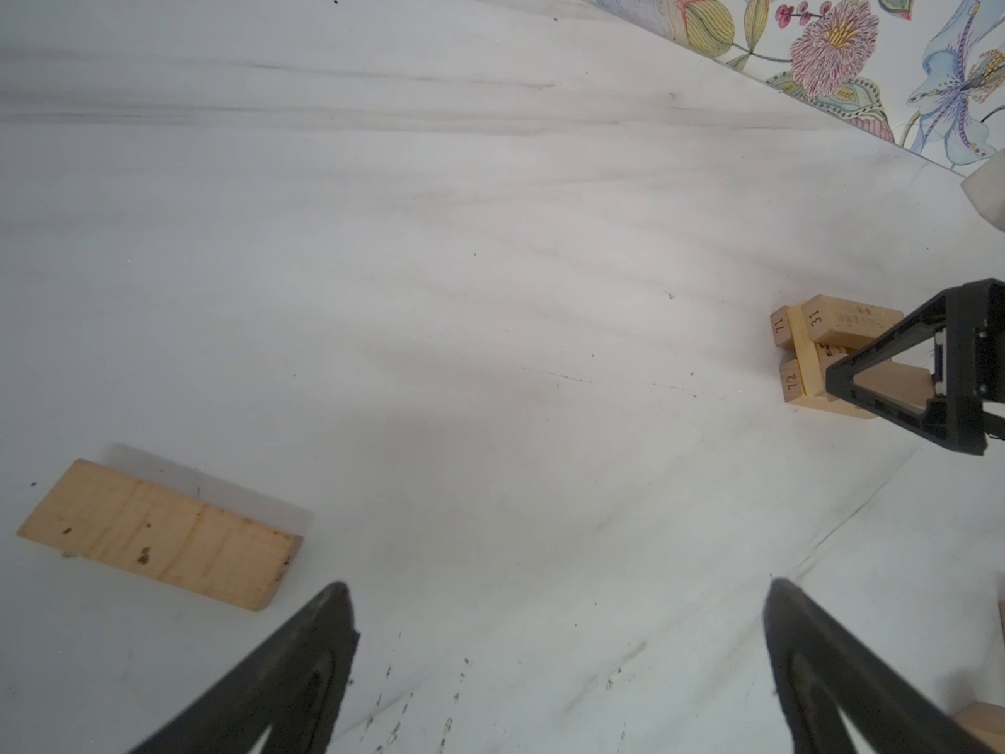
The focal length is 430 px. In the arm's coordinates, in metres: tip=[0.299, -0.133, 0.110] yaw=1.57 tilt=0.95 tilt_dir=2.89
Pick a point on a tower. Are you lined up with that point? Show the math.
Tower: at (813, 338)
Where the gripper would land if lowered straight down: (478, 597)
Offset right in the image ≈ 0.196 m
Offset up in the image ≈ 0.133 m
Image right, in the arm's axes = (cos(yaw), sin(yaw)) = (cos(1.57), sin(1.57)) = (0.001, 1.000)
Image up, in the arm's axes = (-sin(yaw), cos(yaw)) = (-1.000, 0.001)
Move = offset right × image right + offset up × image up = 0.196 × (0.001, 1.000) + 0.133 × (-1.000, 0.001) = (-0.133, 0.196) m
Target = tip + move = (0.299, -0.133) + (-0.133, 0.196) = (0.166, 0.063) m
Distance to move = √((-0.133)² + 0.196²) = 0.237 m
Lined up (within 0.02 m)? 0.237 ≥ 0.02, so no
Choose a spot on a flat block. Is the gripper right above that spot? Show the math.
Flat block: at (158, 534)
Where the gripper would land if lowered straight down: (478, 597)
Offset right in the image ≈ -0.113 m
Offset up in the image ≈ 0.021 m
Image right, in the arm's axes = (cos(yaw), sin(yaw)) = (cos(1.57), sin(1.57)) = (0.001, 1.000)
Image up, in the arm's axes = (-sin(yaw), cos(yaw)) = (-1.000, 0.001)
Move = offset right × image right + offset up × image up = -0.113 × (0.001, 1.000) + 0.021 × (-1.000, 0.001) = (-0.021, -0.113) m
Target = tip + move = (0.299, -0.133) + (-0.021, -0.113) = (0.278, -0.246) m
Distance to move = √((-0.021)² + (-0.113)²) = 0.115 m
Lined up (within 0.02 m)? 0.115 ≥ 0.02, so no
